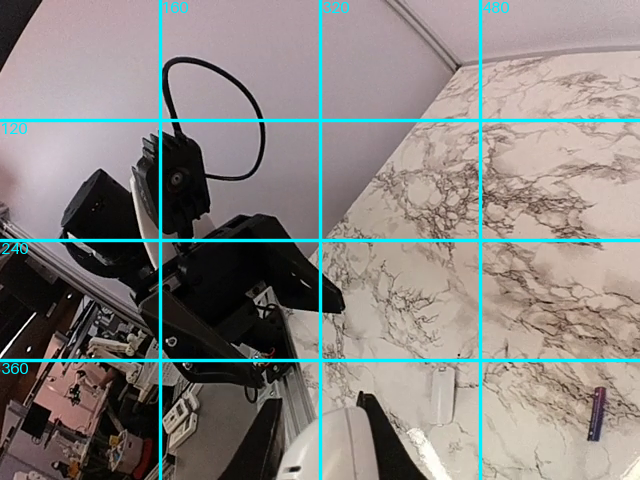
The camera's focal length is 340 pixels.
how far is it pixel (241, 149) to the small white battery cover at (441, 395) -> 62.7 cm
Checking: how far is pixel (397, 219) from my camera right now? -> 58.4 cm
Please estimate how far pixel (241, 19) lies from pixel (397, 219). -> 55.3 cm
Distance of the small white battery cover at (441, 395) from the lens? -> 31.2 cm
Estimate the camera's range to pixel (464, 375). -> 30.9 cm
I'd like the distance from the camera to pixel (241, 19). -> 65.4 cm
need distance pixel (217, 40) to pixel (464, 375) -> 76.4 cm
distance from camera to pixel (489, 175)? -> 44.6 cm
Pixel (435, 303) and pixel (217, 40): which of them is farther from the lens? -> Pixel (217, 40)
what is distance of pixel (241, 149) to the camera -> 73.9 cm
